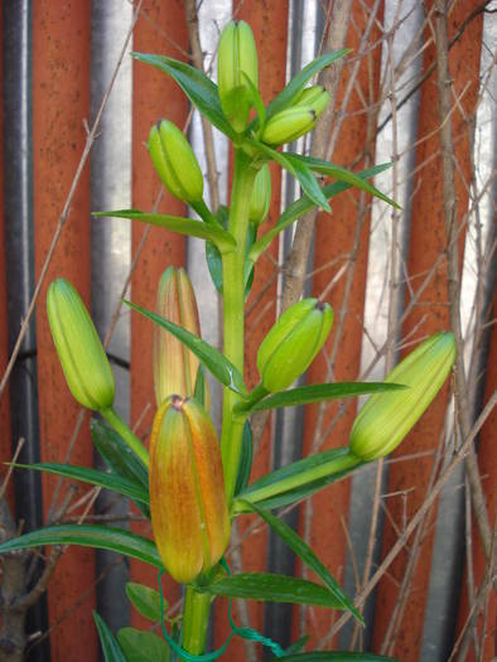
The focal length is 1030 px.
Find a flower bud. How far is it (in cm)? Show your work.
Pixel: (187, 489)
Edge pixels: (178, 396), (193, 579)
Span in the image = sqrt((193 - 178)^2 + (579 - 396)^2) = 184 px
Real span ≈ 7.7 cm
Distance from the camera = focal length * real span / span in the image = 1030 * 7.7 / 184 = 43.1 cm
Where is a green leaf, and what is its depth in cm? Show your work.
Pixel: (318, 394)
Edge pixels: (236, 409), (403, 385)
Span in the image = sqrt((403 - 236)^2 + (409 - 385)^2) = 169 px
Real span ≈ 7.4 cm
Distance from the camera = focal length * real span / span in the image = 1030 * 7.4 / 169 = 45.1 cm
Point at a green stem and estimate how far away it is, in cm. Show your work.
Pixel: (236, 313)
Edge pixels: (228, 505), (241, 151)
Span in the image = sqrt((241 - 228)^2 + (505 - 151)^2) = 354 px
Real span ≈ 16.5 cm
Distance from the camera = focal length * real span / span in the image = 1030 * 16.5 / 354 = 48.0 cm
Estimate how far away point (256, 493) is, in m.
0.493
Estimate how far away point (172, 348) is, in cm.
51.7
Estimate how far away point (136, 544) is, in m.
0.500
